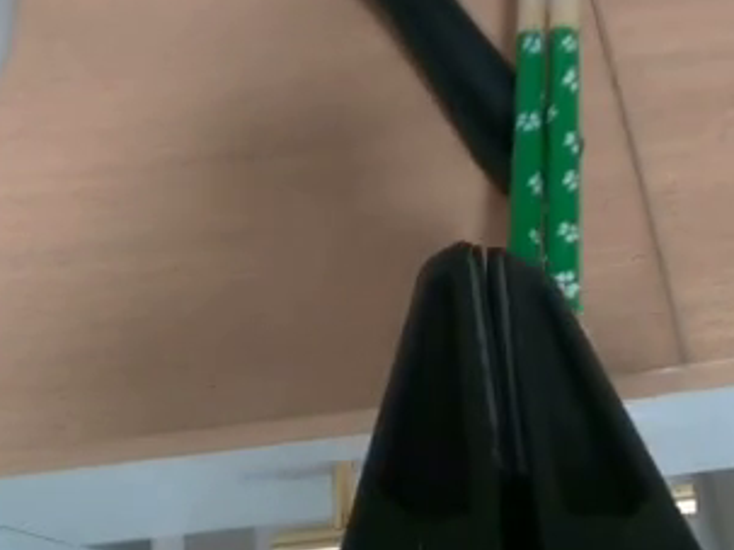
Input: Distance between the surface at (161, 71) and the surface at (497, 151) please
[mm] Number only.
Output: 96
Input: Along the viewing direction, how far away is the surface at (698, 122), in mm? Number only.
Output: 184
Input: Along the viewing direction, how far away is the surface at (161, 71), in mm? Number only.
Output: 218
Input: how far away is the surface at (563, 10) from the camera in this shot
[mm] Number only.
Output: 197
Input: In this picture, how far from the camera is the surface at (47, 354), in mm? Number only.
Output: 187
